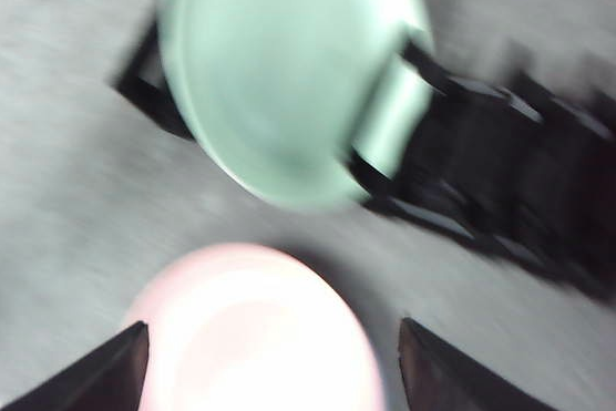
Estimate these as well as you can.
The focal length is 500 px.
In the gripper frame, what's the up/down move from the current aim to the pink plate seen at 263,368?
down: 17 cm

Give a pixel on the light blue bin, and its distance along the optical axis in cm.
not found

At which pixel can you see the rack, and how far away, in cm?
506,185, 32 cm

